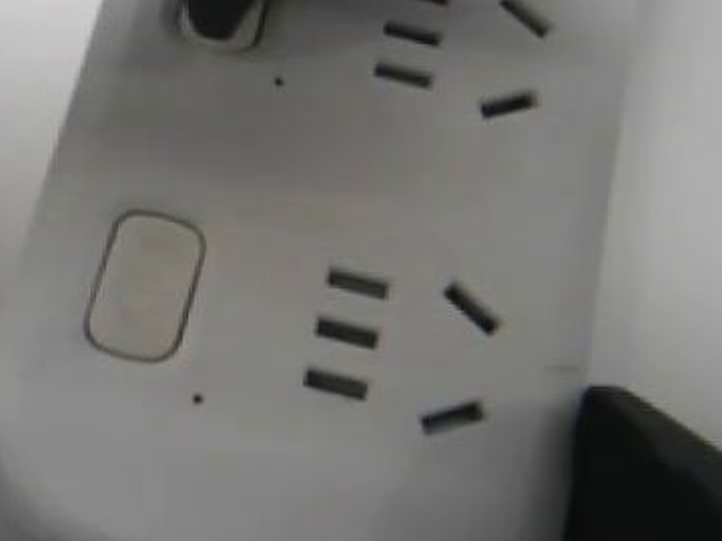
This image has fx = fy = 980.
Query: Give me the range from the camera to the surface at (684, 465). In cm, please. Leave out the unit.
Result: 10.1
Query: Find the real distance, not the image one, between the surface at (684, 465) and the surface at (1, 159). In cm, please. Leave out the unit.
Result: 10.3
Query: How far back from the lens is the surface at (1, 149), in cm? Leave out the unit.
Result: 14.5
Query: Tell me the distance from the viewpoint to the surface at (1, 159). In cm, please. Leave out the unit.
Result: 14.5
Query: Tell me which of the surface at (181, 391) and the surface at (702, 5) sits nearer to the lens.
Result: surface at (181, 391)
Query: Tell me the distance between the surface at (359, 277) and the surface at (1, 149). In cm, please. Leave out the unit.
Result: 6.5
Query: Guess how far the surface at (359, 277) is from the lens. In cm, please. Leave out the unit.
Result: 11.4
